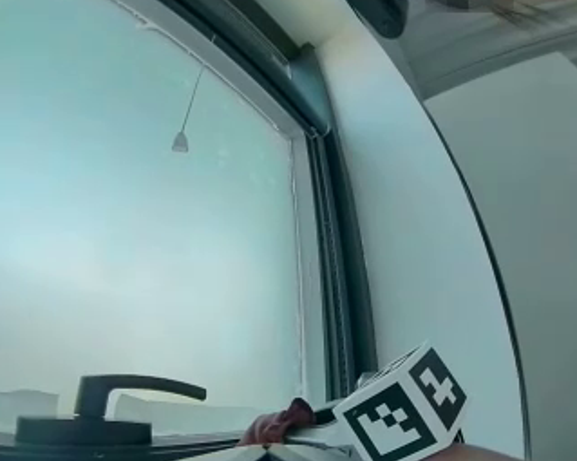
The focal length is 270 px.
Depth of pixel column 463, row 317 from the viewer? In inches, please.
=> The camera is 17.5in from pixel column 463, row 317.
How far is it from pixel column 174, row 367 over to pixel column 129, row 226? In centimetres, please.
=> My estimate is 17.9cm.
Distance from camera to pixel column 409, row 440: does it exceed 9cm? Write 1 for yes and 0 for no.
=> 1
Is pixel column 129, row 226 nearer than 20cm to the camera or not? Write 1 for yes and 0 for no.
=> 0
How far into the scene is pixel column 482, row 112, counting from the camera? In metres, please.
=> Maybe 0.620m.
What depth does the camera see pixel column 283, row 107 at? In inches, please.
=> The depth is 28.3in.
